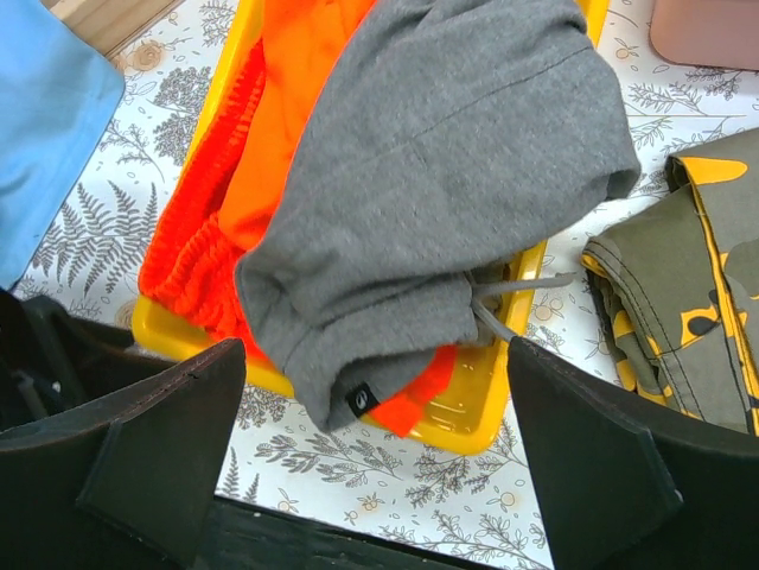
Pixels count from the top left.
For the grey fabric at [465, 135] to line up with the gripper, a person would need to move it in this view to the left.
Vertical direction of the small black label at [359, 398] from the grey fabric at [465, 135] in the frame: down
